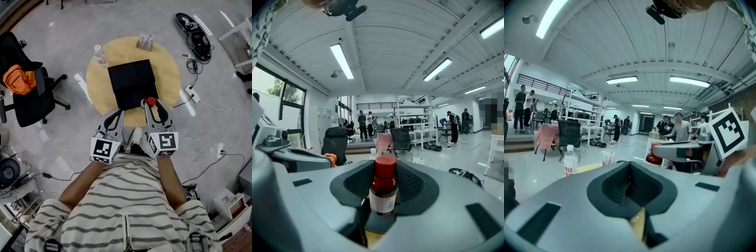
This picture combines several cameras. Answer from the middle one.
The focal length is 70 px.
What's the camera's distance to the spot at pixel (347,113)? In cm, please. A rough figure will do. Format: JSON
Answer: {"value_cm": 484}
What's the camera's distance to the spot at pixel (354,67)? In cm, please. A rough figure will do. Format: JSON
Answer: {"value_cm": 187}
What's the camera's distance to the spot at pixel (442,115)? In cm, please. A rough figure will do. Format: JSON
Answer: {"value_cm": 365}
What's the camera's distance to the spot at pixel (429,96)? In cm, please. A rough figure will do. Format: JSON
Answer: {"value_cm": 329}
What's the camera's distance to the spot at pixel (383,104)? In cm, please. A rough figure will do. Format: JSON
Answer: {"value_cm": 465}
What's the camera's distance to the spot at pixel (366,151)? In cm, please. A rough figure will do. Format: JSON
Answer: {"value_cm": 277}
